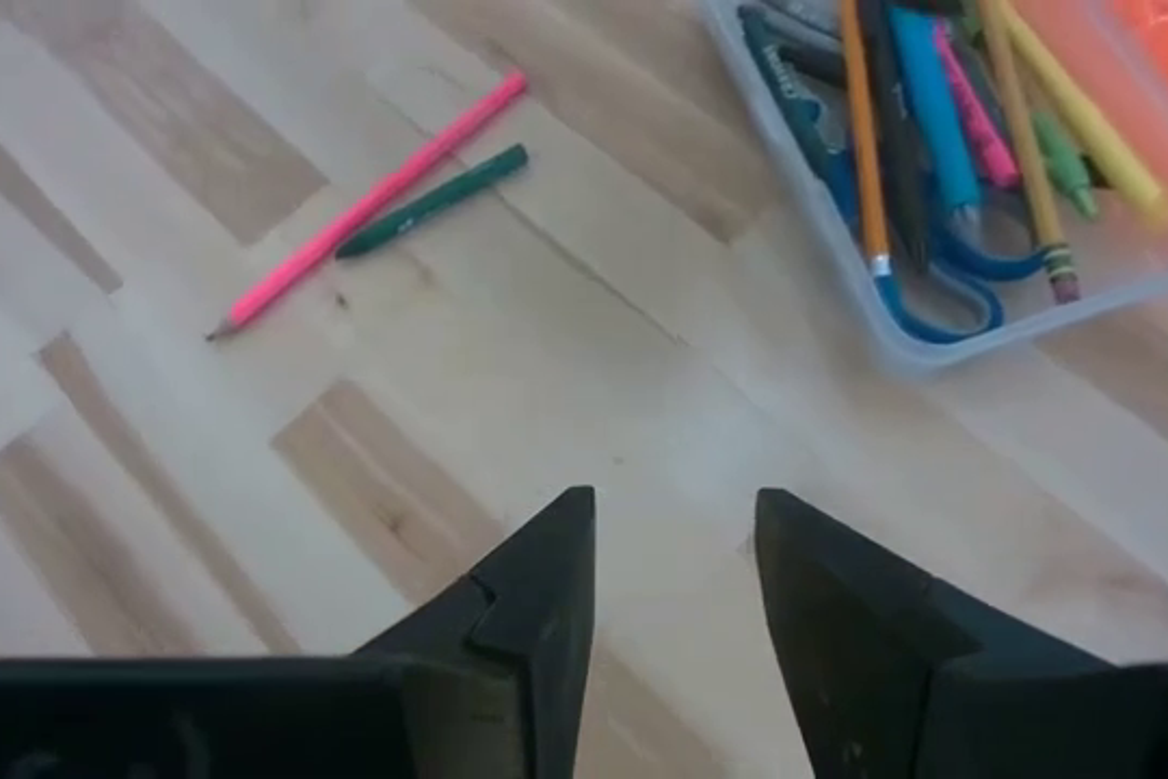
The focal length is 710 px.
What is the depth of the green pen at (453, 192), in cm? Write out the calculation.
Actual size ≈ 8.9 cm
Endpoints: (336, 256), (526, 153)
Size in pixels = √((526 − 336)² + (256 − 153)²) = 216 px
Depth = focal length × actual size ÷ size in pixels = 710 × 8.9 ÷ 216 = 29.3 cm
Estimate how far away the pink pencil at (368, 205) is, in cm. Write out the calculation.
Actual size ≈ 17.2 cm
Endpoints: (210, 339), (525, 75)
Size in pixels = √((525 − 210)² + (339 − 75)²) = 411 px
Depth = focal length × actual size ÷ size in pixels = 710 × 17.2 ÷ 411 = 29.7 cm
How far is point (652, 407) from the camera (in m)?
0.258
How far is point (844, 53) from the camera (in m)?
0.291
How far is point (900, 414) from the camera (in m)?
0.252
